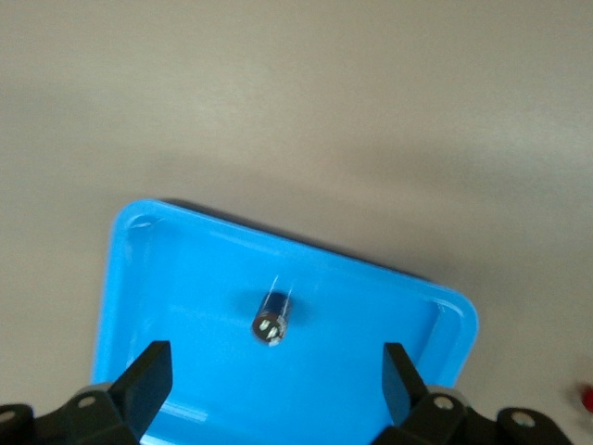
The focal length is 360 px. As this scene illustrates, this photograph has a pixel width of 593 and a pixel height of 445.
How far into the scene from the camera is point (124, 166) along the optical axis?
0.329 m

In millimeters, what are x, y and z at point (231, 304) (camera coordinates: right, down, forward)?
(-67, 77, 354)

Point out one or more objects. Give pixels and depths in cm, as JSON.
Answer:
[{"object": "tray floor", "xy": [185, 279], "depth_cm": 35.1}, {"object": "capacitor", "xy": [274, 316], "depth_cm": 30.3}]

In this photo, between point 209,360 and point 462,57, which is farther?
point 209,360

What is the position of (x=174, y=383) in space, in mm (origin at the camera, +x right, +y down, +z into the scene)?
(-135, 169, 385)

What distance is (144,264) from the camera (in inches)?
13.66

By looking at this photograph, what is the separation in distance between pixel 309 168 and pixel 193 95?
118 mm

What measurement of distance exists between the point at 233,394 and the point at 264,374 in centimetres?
4.5

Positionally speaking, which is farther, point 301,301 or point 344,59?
point 301,301

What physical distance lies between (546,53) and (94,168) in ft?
1.295

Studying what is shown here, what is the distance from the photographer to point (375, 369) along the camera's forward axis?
0.357 metres

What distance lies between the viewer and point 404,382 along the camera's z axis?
0.118 metres

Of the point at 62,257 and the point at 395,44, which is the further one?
the point at 62,257

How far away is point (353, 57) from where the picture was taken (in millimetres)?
289

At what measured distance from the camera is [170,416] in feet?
1.276

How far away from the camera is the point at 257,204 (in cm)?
32.7

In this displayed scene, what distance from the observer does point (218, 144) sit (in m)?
0.316

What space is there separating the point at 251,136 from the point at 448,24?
180 mm
